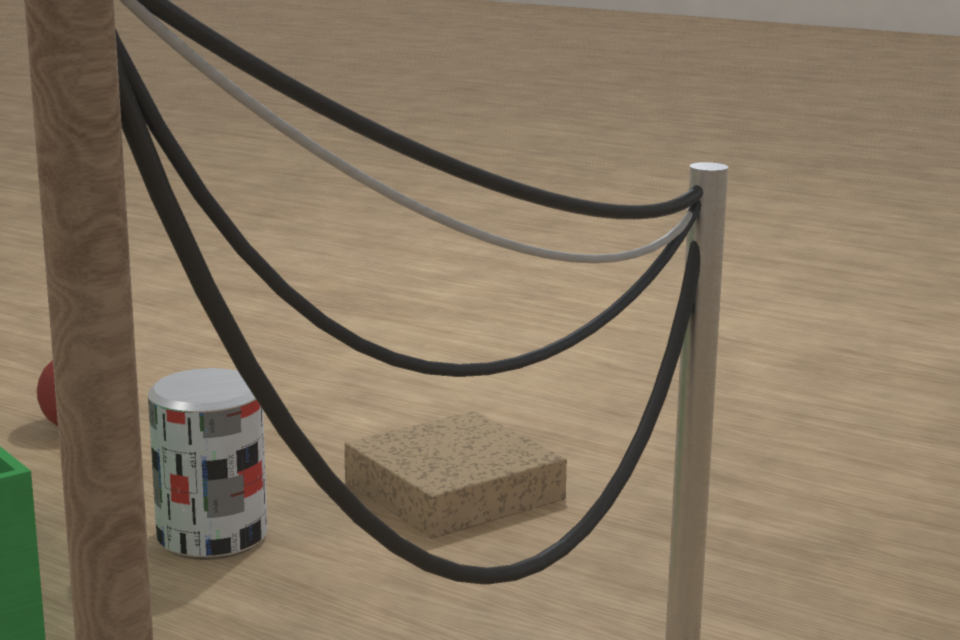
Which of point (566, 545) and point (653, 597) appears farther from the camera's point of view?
point (653, 597)

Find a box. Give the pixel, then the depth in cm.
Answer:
(454, 472), 106.3 cm

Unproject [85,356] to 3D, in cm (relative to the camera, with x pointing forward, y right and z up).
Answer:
(46.0, -11.9, -1.1)

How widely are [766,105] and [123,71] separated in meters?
2.36

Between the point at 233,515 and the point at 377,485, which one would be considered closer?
the point at 233,515

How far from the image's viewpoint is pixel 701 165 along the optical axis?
705mm

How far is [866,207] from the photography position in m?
1.97

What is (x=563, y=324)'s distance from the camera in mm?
1491

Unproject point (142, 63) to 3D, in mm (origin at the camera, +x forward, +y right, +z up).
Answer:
(3129, -691, 525)

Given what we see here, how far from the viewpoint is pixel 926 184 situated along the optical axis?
2108mm

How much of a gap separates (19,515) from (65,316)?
16.51 inches

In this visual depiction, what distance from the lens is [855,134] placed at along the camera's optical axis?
245.6 centimetres

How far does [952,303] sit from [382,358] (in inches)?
44.55

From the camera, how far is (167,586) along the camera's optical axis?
0.97 m

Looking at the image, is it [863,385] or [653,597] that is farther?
[863,385]

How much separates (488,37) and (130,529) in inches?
125.33

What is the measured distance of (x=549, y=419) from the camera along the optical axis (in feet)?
4.10

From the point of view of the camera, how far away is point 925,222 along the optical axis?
1.90 meters
